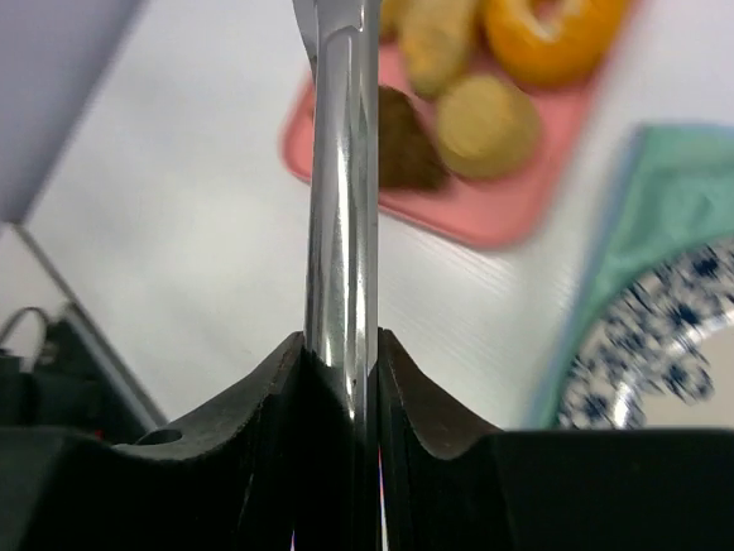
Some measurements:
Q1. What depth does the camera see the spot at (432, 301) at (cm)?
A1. 33.3 cm.

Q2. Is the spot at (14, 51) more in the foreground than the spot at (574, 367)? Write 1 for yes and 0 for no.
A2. 0

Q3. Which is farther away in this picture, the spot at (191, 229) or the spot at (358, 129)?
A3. The spot at (191, 229).

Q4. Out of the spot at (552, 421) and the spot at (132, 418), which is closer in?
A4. The spot at (552, 421).

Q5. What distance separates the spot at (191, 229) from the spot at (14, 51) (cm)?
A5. 29.9 cm.

